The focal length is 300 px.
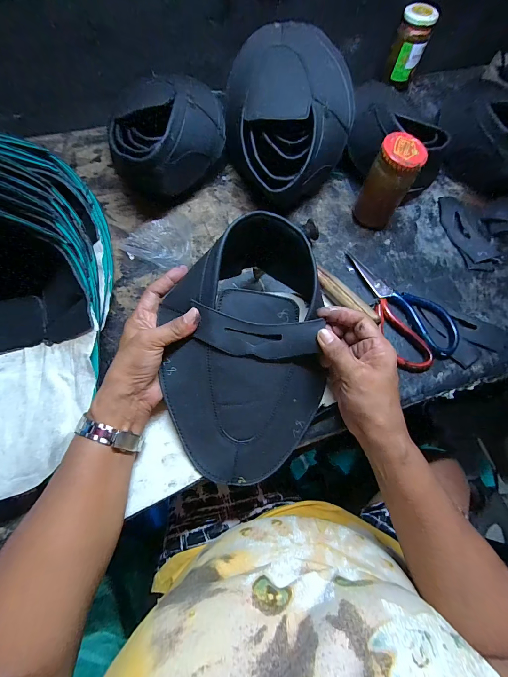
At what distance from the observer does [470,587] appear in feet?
0.796

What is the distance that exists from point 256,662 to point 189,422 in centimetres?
17.9

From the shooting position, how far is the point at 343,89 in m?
0.430

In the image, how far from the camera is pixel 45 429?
0.282 metres

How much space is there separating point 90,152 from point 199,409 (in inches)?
19.63

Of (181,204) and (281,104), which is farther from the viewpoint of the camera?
(181,204)

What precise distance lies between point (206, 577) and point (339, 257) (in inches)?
16.06

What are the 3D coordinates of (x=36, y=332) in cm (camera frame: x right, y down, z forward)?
(-22.7, -0.6, 31.1)

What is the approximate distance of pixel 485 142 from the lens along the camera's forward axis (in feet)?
1.485

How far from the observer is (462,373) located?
0.377m

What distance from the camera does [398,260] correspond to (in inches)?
17.58

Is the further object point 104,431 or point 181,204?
point 181,204

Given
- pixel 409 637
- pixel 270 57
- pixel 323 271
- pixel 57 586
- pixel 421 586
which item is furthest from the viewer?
pixel 270 57

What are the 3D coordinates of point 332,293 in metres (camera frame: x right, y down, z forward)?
(0.098, -0.056, 0.371)

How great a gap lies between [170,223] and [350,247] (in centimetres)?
27.5

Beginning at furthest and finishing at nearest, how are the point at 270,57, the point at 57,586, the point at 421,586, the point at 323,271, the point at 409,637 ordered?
the point at 270,57 > the point at 323,271 > the point at 421,586 > the point at 57,586 > the point at 409,637

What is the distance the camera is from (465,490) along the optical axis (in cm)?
55.7

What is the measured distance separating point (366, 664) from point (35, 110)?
0.805 m

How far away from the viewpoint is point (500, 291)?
43.0 cm

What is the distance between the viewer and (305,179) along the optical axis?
0.419 metres

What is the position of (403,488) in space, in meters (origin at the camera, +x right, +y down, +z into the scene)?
(0.134, 0.134, 0.265)

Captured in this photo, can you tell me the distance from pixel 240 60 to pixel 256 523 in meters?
0.621
